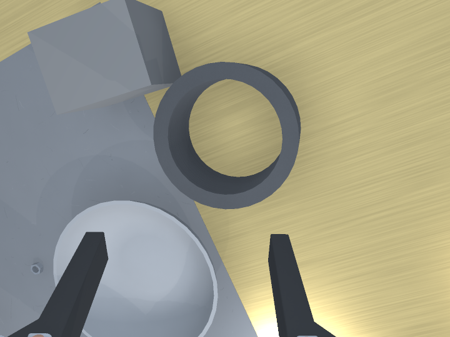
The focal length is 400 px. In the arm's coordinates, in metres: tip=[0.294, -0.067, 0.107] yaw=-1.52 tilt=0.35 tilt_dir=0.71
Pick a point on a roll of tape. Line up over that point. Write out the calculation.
Roll of tape: at (185, 156)
Spot straight below the gripper: (243, 169)
Error right in the image ≈ -0.038 m
Error up in the image ≈ 0.012 m
Image right, in the arm's axes = (cos(yaw), sin(yaw)) = (cos(-1.52), sin(-1.52)) = (0.051, -0.999)
Image up, in the arm's axes = (-sin(yaw), cos(yaw)) = (0.999, 0.051)
Move = error right × image right + error up × image up = -0.038 × (0.051, -0.999) + 0.012 × (0.999, 0.051) = (0.010, 0.039) m
Target = tip + move = (0.294, -0.067) + (0.010, 0.039) = (0.304, -0.028) m
Length of the move = √(0.010² + 0.039²) = 0.040 m
Lined up already (within 0.02 m)? 0.040 ≥ 0.02, so no
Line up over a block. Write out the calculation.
Block: at (105, 55)
Spot straight below the gripper: (243, 169)
Error right in the image ≈ -0.077 m
Error up in the image ≈ 0.082 m
Image right, in the arm's axes = (cos(yaw), sin(yaw)) = (cos(-1.52), sin(-1.52)) = (0.051, -0.999)
Image up, in the arm's axes = (-sin(yaw), cos(yaw)) = (0.999, 0.051)
Move = error right × image right + error up × image up = -0.077 × (0.051, -0.999) + 0.082 × (0.999, 0.051) = (0.078, 0.081) m
Target = tip + move = (0.294, -0.067) + (0.078, 0.081) = (0.372, 0.014) m
Length of the move = √(0.078² + 0.081²) = 0.112 m
Lined up already (within 0.02 m)? 0.112 ≥ 0.02, so no
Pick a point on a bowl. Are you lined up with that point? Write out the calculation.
Bowl: at (144, 272)
Spot straight below the gripper: (243, 169)
Error right in the image ≈ -0.083 m
Error up in the image ≈ -0.097 m
Image right, in the arm's axes = (cos(yaw), sin(yaw)) = (cos(-1.52), sin(-1.52)) = (0.051, -0.999)
Image up, in the arm's axes = (-sin(yaw), cos(yaw)) = (0.999, 0.051)
Move = error right × image right + error up × image up = -0.083 × (0.051, -0.999) + (-0.097) × (0.999, 0.051) = (-0.101, 0.078) m
Target = tip + move = (0.294, -0.067) + (-0.101, 0.078) = (0.193, 0.011) m
Length of the move = √((-0.101)² + 0.078²) = 0.128 m
Lined up (within 0.02 m)? 0.128 ≥ 0.02, so no
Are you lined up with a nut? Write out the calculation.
Nut: at (35, 269)
Spot straight below the gripper: (243, 169)
Error right in the image ≈ -0.193 m
Error up in the image ≈ -0.109 m
Image right, in the arm's axes = (cos(yaw), sin(yaw)) = (cos(-1.52), sin(-1.52)) = (0.051, -0.999)
Image up, in the arm's axes = (-sin(yaw), cos(yaw)) = (0.999, 0.051)
Move = error right × image right + error up × image up = -0.193 × (0.051, -0.999) + (-0.109) × (0.999, 0.051) = (-0.119, 0.187) m
Target = tip + move = (0.294, -0.067) + (-0.119, 0.187) = (0.175, 0.120) m
Length of the move = √((-0.119)² + 0.187²) = 0.222 m
Lined up (within 0.02 m)? 0.222 ≥ 0.02, so no
